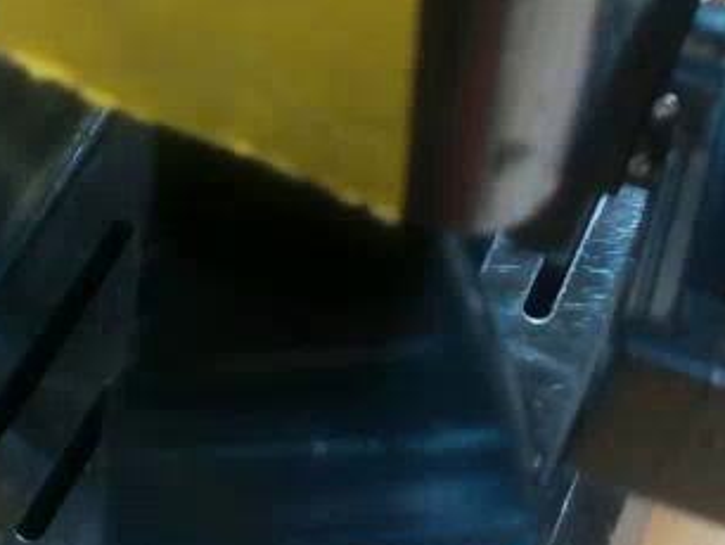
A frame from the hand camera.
For this image, determine the depth of the spot near 321,453. Somewhere near 8.4 centimeters.
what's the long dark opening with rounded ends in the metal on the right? it's a slot cut through the metal plate.
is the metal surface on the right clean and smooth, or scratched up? it's scratched up, with lots of light marks on it.
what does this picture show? a blurry close-up of a yellow piece with a rough lower edge above dark, shiny surfaces, with slotted metal plates on either side.
